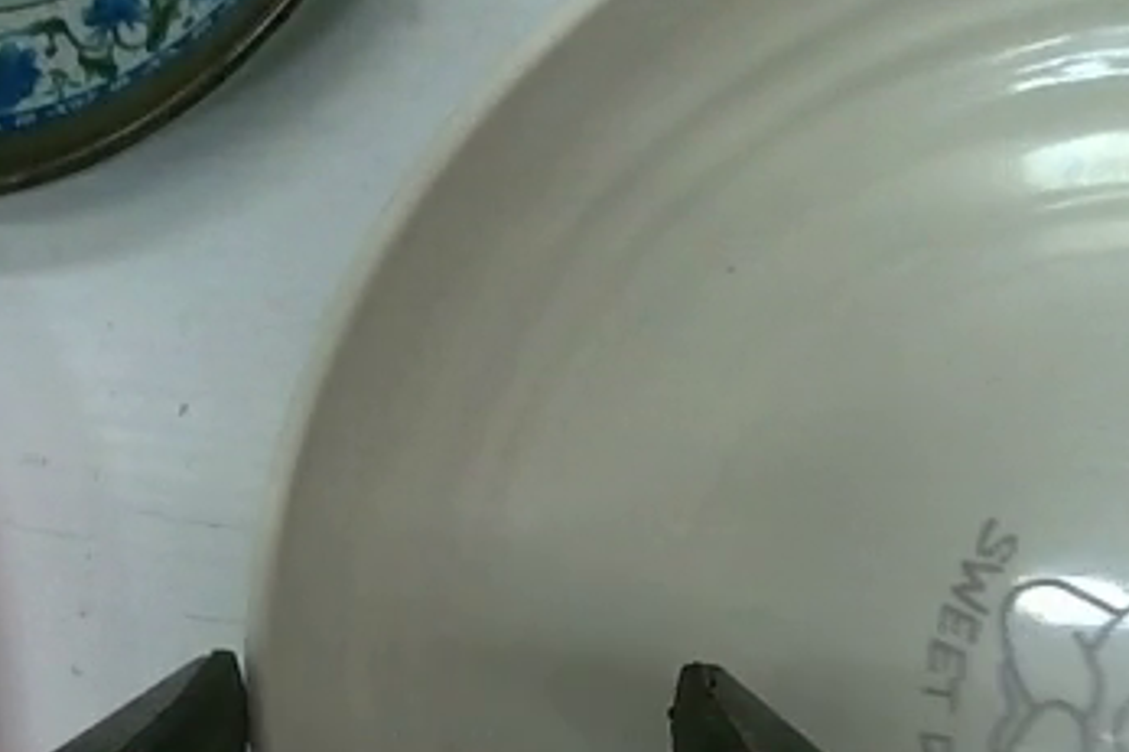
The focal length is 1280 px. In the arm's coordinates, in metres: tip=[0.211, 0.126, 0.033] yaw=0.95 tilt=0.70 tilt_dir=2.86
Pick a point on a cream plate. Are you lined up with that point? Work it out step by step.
Cream plate: pixel (977, 307)
Where the gripper would land if it went straight down: (483, 668)
Error right in the image ≈ 0.055 m
Error up in the image ≈ 0.045 m
Image right, in the arm's axes = (cos(yaw), sin(yaw)) = (cos(0.95), sin(0.95)) = (0.582, 0.813)
Image up, in the arm's axes = (-sin(yaw), cos(yaw)) = (-0.813, 0.582)
Move = error right × image right + error up × image up = 0.055 × (0.582, 0.813) + 0.045 × (-0.813, 0.582) = (-0.005, 0.071) m
Goal = tip + move = (0.211, 0.126) + (-0.005, 0.071) = (0.206, 0.197) m
Distance to move = √((-0.005)² + 0.071²) = 0.071 m
Lined up (within 0.02 m)? 0.071 ≥ 0.02, so no
